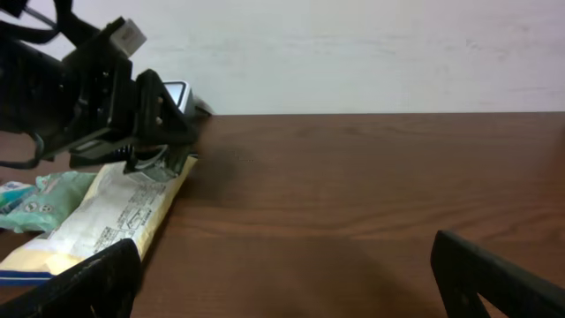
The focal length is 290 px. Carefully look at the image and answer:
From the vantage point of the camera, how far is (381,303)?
0.25 meters

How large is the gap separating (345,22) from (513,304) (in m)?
0.53

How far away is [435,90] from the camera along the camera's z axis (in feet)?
1.86

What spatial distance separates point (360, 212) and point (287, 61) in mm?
337

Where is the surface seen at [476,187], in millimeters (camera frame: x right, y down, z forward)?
(262, 40, 379)

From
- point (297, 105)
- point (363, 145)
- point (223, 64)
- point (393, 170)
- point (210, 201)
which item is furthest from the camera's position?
point (297, 105)

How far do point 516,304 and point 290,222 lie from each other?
28.4cm

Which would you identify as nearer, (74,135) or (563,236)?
(74,135)

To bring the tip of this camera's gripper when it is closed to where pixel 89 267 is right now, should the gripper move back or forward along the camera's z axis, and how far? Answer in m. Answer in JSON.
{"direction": "back", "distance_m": 0.021}

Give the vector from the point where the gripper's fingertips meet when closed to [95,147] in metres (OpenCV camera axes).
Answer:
(-0.147, -0.043, 0.133)

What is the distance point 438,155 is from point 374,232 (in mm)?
213

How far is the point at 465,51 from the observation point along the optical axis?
0.52m

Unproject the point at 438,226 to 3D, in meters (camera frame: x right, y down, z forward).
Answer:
(0.180, 0.078, 0.323)

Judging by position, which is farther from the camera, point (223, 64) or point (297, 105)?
point (297, 105)

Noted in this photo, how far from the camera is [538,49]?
0.52 metres

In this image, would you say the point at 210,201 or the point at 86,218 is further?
the point at 210,201

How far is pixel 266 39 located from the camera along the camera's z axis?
535mm

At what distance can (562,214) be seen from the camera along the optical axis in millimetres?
332

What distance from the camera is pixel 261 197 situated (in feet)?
1.25

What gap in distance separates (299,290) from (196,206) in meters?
0.17

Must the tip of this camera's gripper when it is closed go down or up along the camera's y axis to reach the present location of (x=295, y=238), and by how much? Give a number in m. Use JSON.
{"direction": "down", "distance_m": 0.055}

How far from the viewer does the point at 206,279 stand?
27.6 cm

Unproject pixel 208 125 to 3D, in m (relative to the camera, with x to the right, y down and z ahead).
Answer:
(-0.144, -0.065, 0.583)

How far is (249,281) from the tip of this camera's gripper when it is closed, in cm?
20.0

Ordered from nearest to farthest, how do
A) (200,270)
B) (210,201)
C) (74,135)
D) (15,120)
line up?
(15,120)
(74,135)
(200,270)
(210,201)

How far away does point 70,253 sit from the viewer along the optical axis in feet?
0.89

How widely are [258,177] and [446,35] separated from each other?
42.3 centimetres
